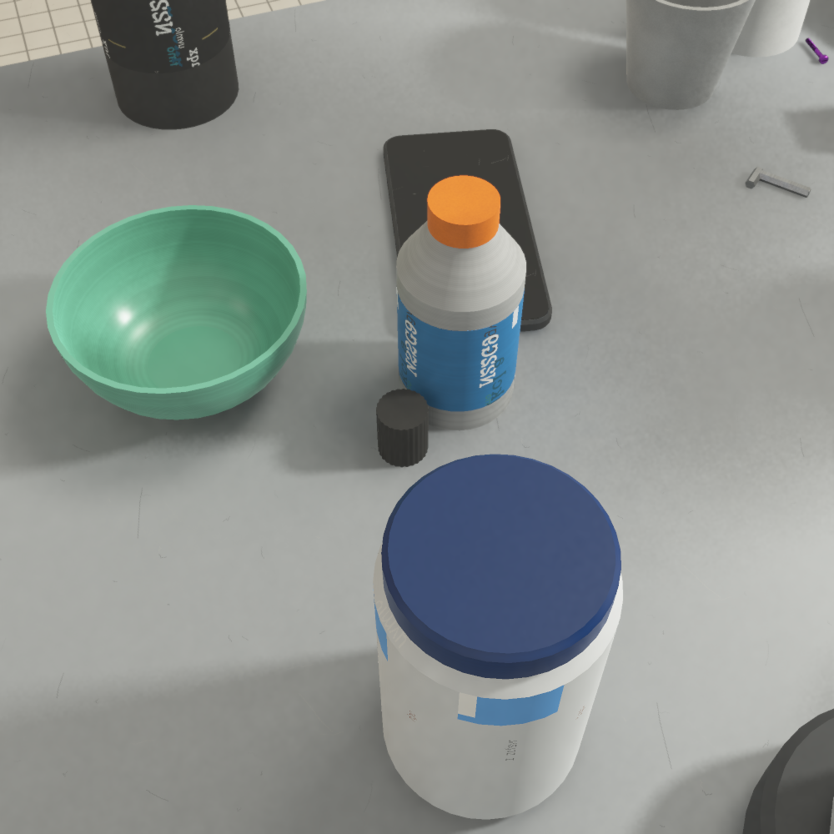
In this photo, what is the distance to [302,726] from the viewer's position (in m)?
0.44

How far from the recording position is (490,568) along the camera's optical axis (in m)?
0.33

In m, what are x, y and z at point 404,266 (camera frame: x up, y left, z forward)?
(0.065, 0.006, 0.473)

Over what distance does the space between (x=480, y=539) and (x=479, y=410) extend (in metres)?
0.19

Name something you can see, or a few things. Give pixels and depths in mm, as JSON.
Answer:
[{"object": "bolt", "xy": [817, 52], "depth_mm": 707}, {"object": "cap", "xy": [402, 427], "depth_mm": 494}]

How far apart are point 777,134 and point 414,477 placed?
331 millimetres

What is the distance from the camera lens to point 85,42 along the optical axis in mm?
2055

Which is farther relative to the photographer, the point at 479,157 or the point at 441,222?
the point at 479,157

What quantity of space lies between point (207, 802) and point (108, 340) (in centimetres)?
23.5

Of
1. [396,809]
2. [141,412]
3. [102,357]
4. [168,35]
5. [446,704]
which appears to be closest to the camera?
[446,704]

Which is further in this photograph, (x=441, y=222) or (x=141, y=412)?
(x=141, y=412)

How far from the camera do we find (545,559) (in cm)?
32.8

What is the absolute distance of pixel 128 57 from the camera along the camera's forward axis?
630 mm

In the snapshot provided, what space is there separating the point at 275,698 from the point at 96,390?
0.522 feet

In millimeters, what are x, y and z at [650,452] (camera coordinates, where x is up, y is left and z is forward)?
(-17, -110, 521)

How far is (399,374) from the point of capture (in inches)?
20.83

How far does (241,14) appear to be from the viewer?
2.11m

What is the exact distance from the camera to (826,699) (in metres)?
0.45
